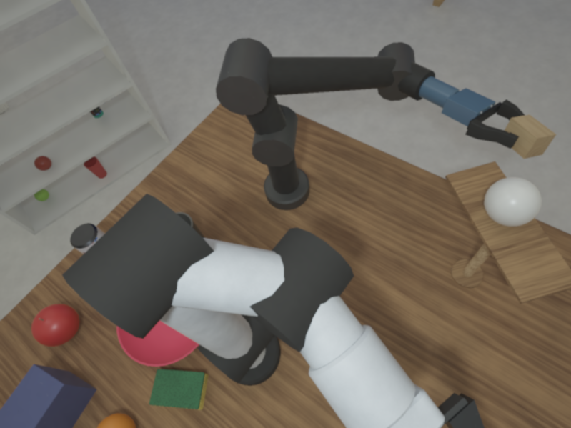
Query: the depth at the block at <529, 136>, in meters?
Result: approx. 0.585 metres
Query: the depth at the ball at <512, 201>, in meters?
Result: approx. 0.478 metres
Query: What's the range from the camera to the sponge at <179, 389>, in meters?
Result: approx. 0.638 metres
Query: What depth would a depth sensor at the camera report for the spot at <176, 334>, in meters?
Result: approx. 0.708 metres
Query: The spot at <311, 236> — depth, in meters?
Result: approx. 0.351 metres
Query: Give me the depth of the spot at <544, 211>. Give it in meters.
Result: approx. 1.430 metres
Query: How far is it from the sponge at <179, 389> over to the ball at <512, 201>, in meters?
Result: approx. 0.592 metres
